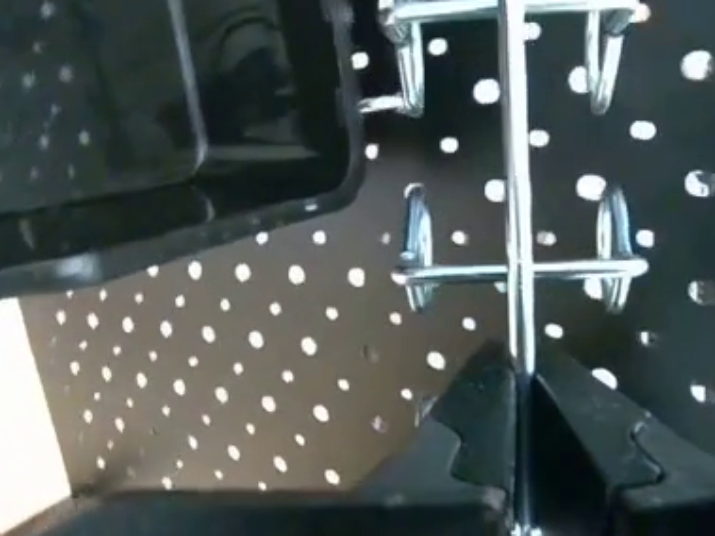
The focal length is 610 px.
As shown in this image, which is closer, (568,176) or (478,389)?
(478,389)

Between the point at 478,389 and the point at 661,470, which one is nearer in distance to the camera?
the point at 661,470

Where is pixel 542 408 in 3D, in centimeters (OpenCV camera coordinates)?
(2.5, 1.9, 8.0)

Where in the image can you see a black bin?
(97, 80)

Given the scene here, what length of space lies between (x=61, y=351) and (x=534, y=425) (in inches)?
13.11

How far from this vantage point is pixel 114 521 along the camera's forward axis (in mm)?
37

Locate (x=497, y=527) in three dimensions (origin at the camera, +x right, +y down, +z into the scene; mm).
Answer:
(8, 15, 34)

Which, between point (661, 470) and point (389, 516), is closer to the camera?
point (389, 516)

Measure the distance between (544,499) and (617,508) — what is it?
0.030m

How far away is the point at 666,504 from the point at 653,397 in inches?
5.07

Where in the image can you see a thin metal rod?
(515, 193)

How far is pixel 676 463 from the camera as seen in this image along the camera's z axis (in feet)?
0.188

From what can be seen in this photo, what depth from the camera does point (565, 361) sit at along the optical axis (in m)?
0.088

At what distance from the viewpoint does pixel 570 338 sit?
17.5 cm

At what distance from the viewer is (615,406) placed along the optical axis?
2.80 inches

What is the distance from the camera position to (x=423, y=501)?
3.4cm

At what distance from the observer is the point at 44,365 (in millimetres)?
370

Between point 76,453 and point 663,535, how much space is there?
0.384 meters

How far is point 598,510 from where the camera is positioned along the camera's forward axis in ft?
0.193
